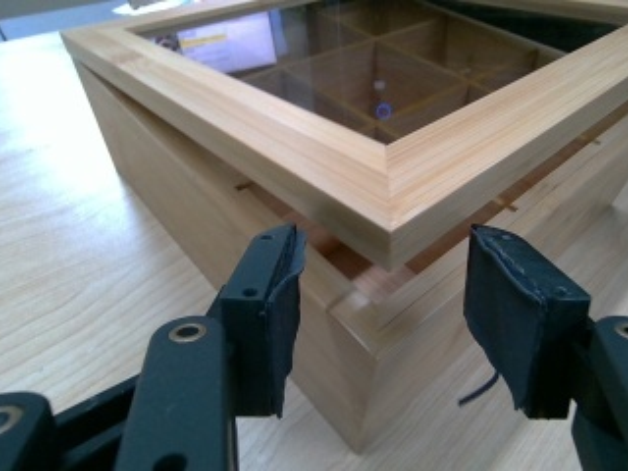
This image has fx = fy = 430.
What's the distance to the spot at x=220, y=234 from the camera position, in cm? About 16.7 cm.
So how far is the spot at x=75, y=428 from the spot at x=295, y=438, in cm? I'd say 11.6 cm.
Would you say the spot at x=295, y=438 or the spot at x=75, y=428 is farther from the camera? Looks like the spot at x=295, y=438.
